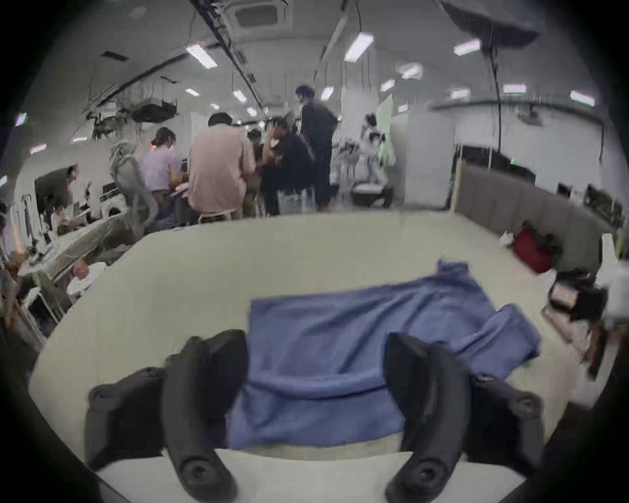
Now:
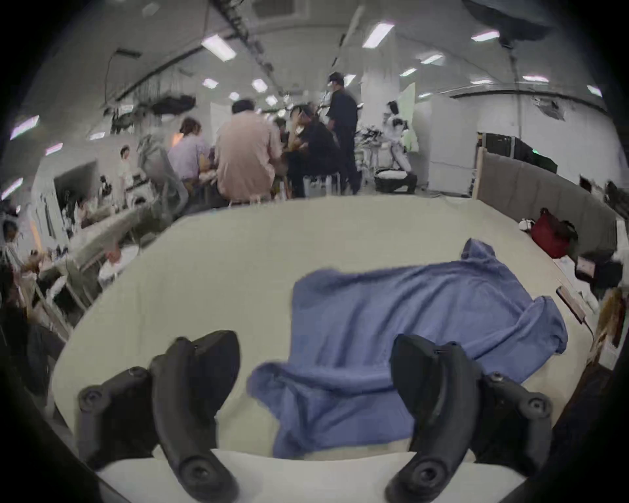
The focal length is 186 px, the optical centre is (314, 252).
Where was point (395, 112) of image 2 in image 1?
[373, 125]
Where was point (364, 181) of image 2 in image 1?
[340, 195]
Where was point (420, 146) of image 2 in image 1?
[397, 159]
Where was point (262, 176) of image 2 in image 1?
[234, 191]
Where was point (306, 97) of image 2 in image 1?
[286, 109]
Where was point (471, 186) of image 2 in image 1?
[448, 199]
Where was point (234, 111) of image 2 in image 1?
[209, 124]
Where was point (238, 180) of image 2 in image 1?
[208, 194]
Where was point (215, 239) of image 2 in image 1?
[176, 262]
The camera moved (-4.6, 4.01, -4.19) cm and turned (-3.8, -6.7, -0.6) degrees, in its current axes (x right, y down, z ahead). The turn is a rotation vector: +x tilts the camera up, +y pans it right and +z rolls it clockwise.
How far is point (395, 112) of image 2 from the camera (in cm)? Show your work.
Match in image 1: (373, 125)
Lens distortion: too large to triangulate
Depth ≈ 222.1 cm
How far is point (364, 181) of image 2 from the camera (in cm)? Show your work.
Match in image 1: (340, 195)
Lens distortion: small
Without the rotation = (340, 195) rotated by (3.8, 6.7, 0.6) degrees = (364, 180)
Disparity in y = 180 − 181 = -1 px, too small to triangulate
Depth ≈ 361.8 cm
